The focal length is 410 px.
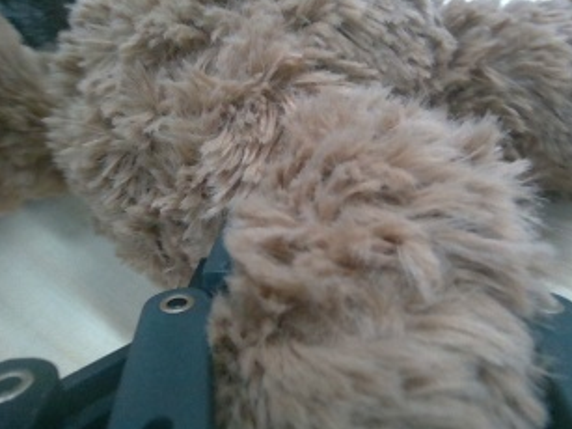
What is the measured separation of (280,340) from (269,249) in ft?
0.053

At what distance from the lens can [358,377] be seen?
0.058 metres

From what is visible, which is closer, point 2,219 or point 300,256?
point 300,256

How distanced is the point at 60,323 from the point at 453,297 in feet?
0.557

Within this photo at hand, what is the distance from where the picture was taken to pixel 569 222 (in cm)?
15.1

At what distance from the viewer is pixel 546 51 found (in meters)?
0.095

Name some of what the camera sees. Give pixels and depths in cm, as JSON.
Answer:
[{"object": "plump brown limb", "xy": [373, 176], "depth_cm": 7.3}]

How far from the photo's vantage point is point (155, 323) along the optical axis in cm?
7.0

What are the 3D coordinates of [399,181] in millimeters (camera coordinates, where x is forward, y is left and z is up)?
(71, -20, 6)

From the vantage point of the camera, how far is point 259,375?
0.204 ft

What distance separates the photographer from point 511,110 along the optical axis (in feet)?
0.343

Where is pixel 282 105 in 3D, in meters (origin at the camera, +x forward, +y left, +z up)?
(0.083, 0.001, 0.022)

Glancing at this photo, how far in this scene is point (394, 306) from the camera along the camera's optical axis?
0.063 m

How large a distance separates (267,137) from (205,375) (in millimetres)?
45

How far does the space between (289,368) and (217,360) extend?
0.012 meters

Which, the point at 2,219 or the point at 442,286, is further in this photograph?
the point at 2,219

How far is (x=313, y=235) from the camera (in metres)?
0.071
